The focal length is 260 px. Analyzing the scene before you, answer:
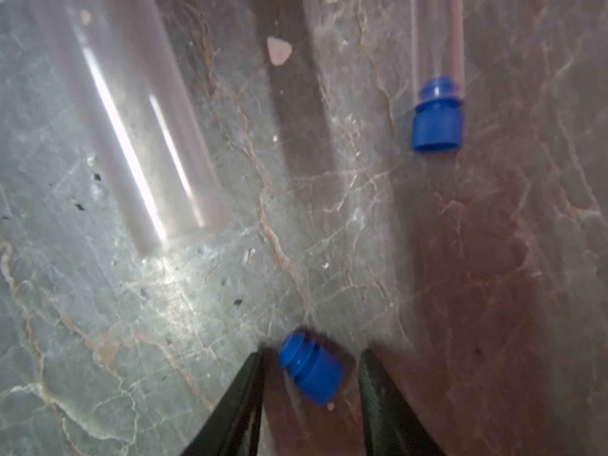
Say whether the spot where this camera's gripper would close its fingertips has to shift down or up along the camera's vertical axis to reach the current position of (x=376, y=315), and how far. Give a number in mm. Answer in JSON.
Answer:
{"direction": "up", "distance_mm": 17}

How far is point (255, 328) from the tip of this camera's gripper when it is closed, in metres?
0.025

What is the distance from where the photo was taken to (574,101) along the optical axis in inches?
3.78

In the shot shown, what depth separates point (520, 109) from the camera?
0.095m

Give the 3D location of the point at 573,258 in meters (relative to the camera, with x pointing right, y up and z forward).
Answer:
(0.110, -0.012, 0.103)

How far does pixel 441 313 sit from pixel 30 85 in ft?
0.541

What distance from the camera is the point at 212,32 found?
0.087 meters

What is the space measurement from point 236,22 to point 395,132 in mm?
66

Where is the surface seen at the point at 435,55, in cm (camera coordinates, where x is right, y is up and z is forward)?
(4.7, 5.8, 9.0)

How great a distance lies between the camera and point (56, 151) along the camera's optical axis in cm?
8.8

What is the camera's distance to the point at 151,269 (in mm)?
94

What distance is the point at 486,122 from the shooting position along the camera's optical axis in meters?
0.095

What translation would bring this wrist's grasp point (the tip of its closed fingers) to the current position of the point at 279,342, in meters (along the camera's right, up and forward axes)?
(-0.012, 0.008, 0.003)

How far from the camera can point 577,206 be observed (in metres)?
0.101

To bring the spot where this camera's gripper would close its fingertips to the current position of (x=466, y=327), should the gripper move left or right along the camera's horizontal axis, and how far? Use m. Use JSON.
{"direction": "right", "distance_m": 0.064}

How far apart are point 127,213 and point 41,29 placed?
0.060 meters

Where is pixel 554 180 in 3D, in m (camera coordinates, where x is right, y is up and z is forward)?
(0.099, 0.017, 0.099)

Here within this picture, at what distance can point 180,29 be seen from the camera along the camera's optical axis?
0.086 m

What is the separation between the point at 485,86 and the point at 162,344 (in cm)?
15.0

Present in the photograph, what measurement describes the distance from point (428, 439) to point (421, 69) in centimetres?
10.5

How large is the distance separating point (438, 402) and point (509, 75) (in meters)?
0.123

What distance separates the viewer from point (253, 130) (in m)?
0.091
